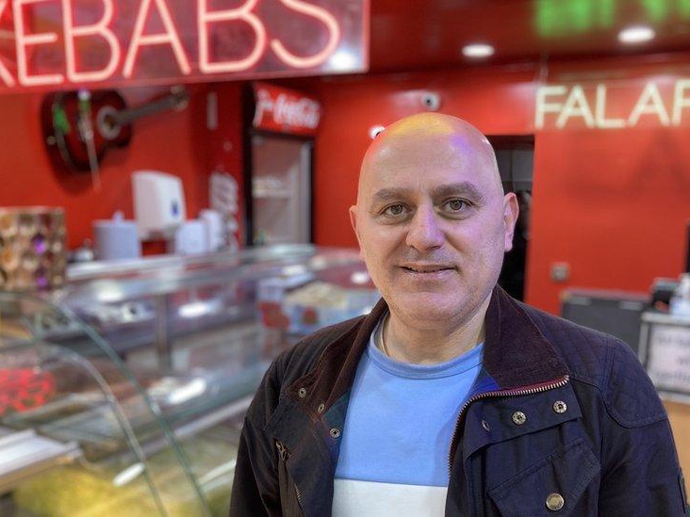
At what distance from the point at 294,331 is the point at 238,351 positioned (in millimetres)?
302

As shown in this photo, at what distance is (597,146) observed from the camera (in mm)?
4245

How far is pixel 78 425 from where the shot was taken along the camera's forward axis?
197 cm

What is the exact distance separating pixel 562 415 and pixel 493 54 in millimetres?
1540

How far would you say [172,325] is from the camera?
3.24 meters

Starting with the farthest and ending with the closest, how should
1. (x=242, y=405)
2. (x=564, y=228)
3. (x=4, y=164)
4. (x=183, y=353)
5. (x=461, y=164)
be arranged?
(x=564, y=228), (x=4, y=164), (x=183, y=353), (x=242, y=405), (x=461, y=164)

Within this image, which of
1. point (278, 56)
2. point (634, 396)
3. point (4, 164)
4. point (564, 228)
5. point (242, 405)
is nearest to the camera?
point (634, 396)

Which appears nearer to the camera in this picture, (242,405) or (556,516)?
(556,516)

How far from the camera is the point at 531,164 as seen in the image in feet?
2.09

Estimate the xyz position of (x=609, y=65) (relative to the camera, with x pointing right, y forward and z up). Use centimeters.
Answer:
(162, 356, 118)

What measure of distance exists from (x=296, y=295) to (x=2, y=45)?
1759 millimetres

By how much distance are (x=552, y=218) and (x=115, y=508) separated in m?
4.31

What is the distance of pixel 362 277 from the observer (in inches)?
127

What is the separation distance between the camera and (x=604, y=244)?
16.5ft

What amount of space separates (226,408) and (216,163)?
3.90 m

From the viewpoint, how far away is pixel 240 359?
287 centimetres

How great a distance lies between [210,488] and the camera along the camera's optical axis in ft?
6.73

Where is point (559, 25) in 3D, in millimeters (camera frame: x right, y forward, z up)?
(1248, 3395, 1354)

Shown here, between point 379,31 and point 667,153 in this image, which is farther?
point 667,153

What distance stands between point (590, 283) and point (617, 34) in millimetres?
2233

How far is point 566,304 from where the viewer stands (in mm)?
3243

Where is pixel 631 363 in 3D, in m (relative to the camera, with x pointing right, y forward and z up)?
(0.36, 0.73, -0.13)

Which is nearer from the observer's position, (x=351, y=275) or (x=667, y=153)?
(x=351, y=275)
